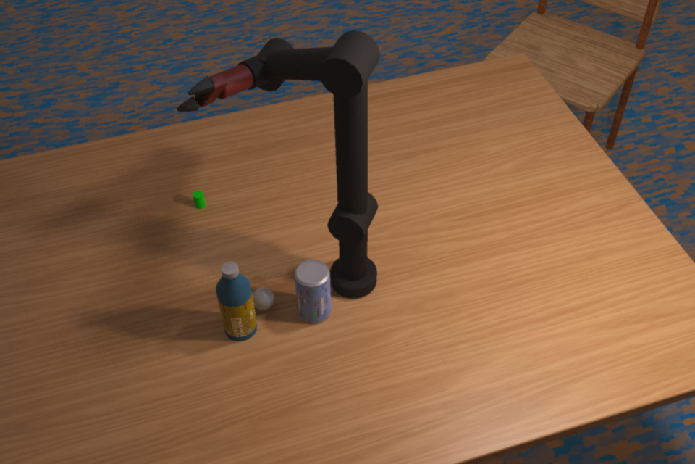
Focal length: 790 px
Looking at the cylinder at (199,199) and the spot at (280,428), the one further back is the cylinder at (199,199).
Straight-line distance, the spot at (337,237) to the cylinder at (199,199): 0.42 m.
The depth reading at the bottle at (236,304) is 1.44 m.
